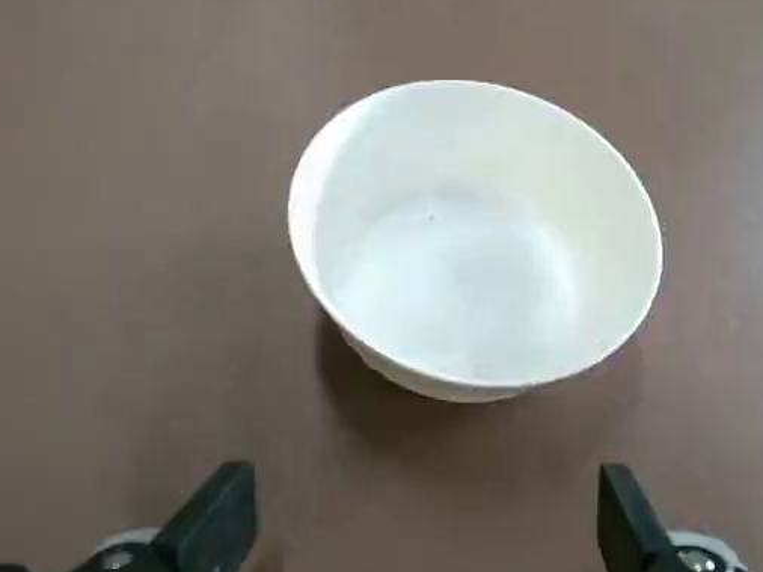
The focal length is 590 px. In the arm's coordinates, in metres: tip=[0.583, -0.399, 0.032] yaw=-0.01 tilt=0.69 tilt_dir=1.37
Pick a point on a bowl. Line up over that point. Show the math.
Bowl: pixel (475, 236)
Where the gripper would land: (420, 497)
Offset right in the picture ≈ 0.018 m
Offset up in the picture ≈ 0.100 m
Picture right, in the arm's axes = (cos(yaw), sin(yaw)) = (cos(-0.01), sin(-0.01)) = (1.000, -0.010)
Picture up, in the arm's axes = (-sin(yaw), cos(yaw)) = (0.010, 1.000)
Move = offset right × picture right + offset up × picture up = 0.018 × (1.000, -0.010) + 0.100 × (0.010, 1.000) = (0.019, 0.100) m
Goal = tip + move = (0.583, -0.399) + (0.019, 0.100) = (0.602, -0.299) m
Length of the move = √(0.019² + 0.100²) = 0.102 m
Lined up to begin with (within 0.02 m)? 0.102 ≥ 0.02, so no
